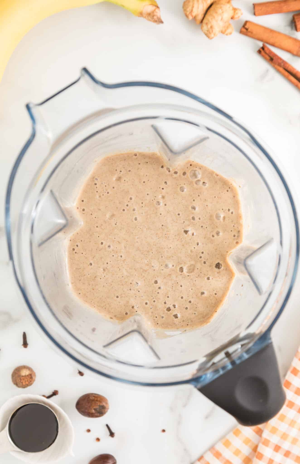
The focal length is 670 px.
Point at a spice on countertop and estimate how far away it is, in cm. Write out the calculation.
Position in the image: (92, 405)
Edges: (76, 404), (108, 406)
Apparent size = sqrt((108 - 76)**2 + (406 - 404)**2) = 32 px
Physical size ~ 2.3 cm
Distance = focal length * physical size / apparent size = 670 * 2.3 / 32 = 48.2 cm
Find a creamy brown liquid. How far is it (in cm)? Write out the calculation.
Position in the image: (154, 240)
Edges: (154, 154), (157, 328)
Apparent size = sqrt((157 - 154)**2 + (328 - 154)**2) = 174 px
Physical size ~ 11.4 cm
Distance = focal length * physical size / apparent size = 670 * 11.4 / 174 = 43.9 cm
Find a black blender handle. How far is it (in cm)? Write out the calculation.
Position in the image: (249, 388)
Edges: (220, 407), (278, 370)
Apparent size = sqrt((278 - 220)**2 + (407 - 370)**2) = 69 px
Physical size ~ 3.9 cm
Distance = focal length * physical size / apparent size = 670 * 3.9 / 69 = 37.9 cm
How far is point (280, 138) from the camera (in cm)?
44.5
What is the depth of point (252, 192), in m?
0.43
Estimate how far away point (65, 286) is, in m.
0.44
